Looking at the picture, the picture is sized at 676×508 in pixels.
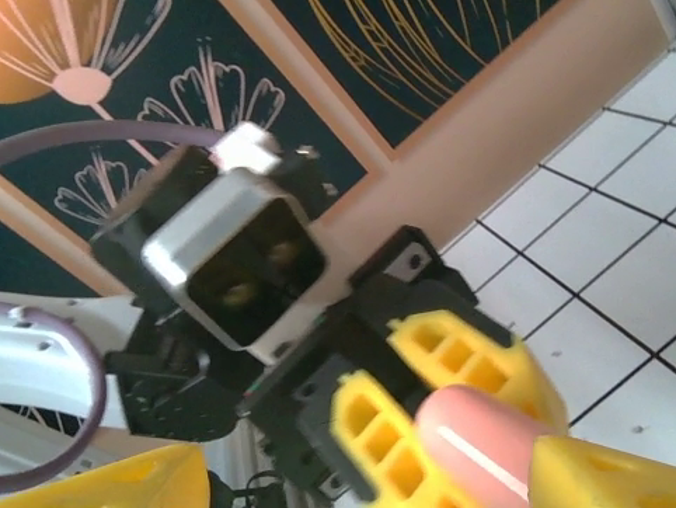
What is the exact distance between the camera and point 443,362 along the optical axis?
6.50 inches

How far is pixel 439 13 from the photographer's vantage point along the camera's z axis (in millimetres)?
656

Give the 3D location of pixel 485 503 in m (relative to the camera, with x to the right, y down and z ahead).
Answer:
(0.035, 0.059, 0.129)

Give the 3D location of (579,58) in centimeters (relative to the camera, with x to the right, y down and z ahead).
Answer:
(31.3, -25.3, 70.9)

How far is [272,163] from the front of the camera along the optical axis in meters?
0.18

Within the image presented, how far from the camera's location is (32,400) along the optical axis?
0.31 meters

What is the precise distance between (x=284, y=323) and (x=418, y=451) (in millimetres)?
70

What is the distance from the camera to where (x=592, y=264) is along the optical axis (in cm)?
50.4

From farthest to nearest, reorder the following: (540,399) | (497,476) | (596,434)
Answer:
(596,434), (540,399), (497,476)

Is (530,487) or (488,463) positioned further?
(488,463)

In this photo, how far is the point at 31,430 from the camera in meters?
0.40

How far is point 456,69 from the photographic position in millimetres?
684

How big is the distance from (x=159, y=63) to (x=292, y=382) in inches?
20.57

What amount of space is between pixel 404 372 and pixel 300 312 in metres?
0.04

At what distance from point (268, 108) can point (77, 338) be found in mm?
424

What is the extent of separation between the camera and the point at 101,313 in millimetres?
322

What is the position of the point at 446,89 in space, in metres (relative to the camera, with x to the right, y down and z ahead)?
(0.136, -0.205, 0.690)

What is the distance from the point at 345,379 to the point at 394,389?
3.0 centimetres

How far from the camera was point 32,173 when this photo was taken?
0.62 m

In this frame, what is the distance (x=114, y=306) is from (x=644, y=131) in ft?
1.79

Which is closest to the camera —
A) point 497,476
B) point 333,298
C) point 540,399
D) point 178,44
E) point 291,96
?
point 497,476

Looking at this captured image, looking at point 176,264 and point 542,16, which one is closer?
point 176,264

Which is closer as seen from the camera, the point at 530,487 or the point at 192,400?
the point at 530,487
